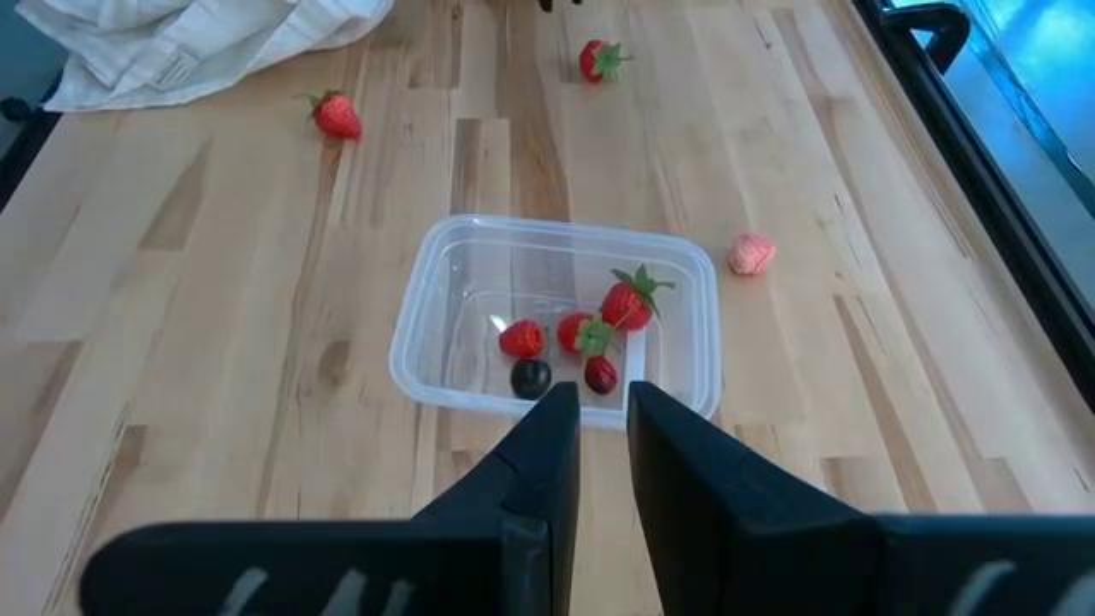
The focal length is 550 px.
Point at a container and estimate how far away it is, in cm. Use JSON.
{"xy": [507, 271], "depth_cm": 37.6}
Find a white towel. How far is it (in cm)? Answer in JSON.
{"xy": [161, 50], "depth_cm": 43.1}
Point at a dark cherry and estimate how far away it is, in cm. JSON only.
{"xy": [531, 377], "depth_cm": 32.5}
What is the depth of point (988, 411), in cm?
34.2
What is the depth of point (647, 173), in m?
0.43
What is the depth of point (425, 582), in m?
0.04
